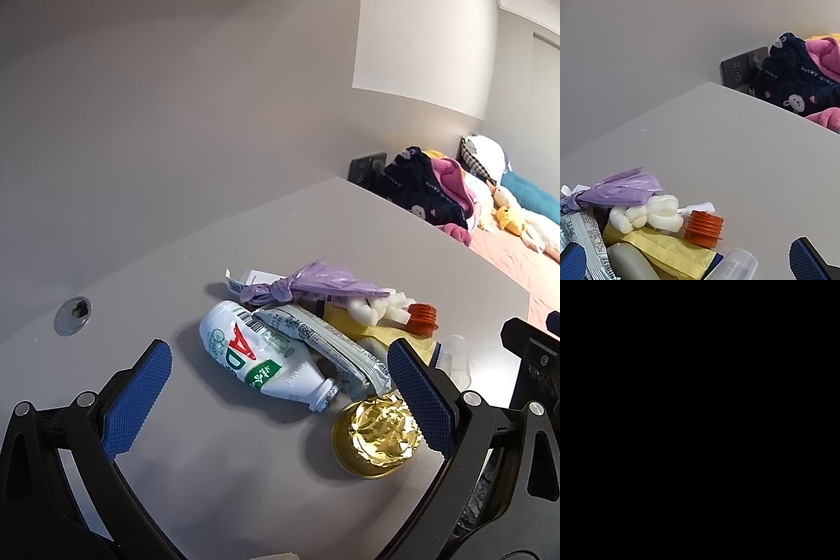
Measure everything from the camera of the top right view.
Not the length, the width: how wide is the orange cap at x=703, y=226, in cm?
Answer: about 3.7 cm
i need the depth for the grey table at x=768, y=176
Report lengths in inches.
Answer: about 12.5 in
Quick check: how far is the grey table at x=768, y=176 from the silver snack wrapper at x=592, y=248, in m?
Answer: about 0.233 m
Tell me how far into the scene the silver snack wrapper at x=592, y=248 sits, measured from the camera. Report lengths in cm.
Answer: about 22.5 cm
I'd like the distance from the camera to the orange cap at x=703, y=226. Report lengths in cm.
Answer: about 24.1 cm
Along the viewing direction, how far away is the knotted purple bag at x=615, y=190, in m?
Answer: about 0.277 m
